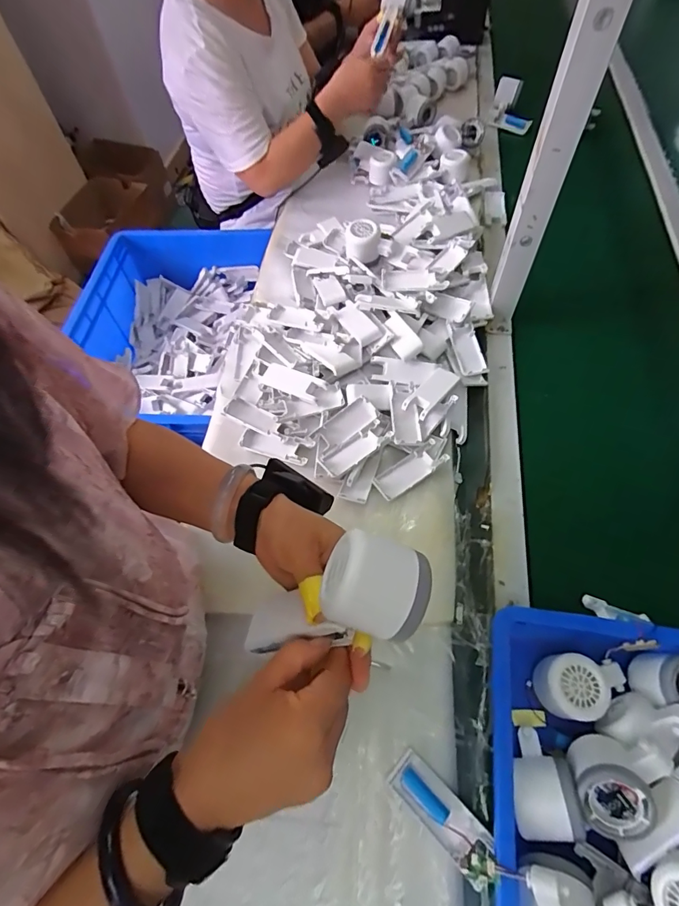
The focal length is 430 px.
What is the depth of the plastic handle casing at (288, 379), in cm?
63.7
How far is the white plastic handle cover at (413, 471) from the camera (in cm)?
57.5
